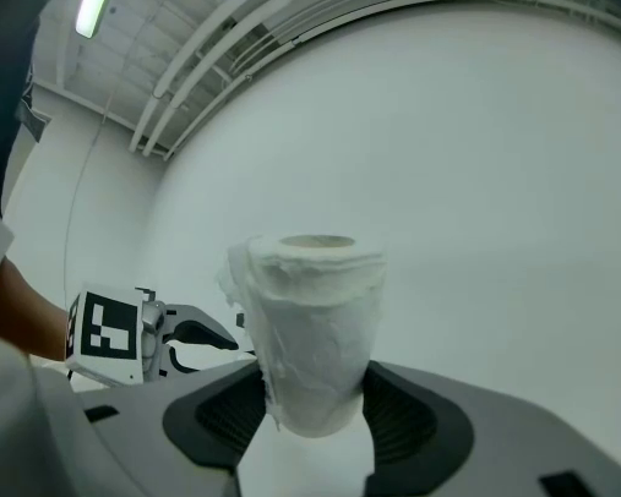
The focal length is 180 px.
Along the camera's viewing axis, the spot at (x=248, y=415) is 7.0 cm out.
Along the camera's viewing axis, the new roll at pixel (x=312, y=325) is 6.6 cm out.
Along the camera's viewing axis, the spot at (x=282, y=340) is 7.1 cm out.
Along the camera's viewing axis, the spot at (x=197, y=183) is 90.8 cm out.
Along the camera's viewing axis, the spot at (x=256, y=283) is 7.2 cm out.
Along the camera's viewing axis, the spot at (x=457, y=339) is 19.8 cm out.
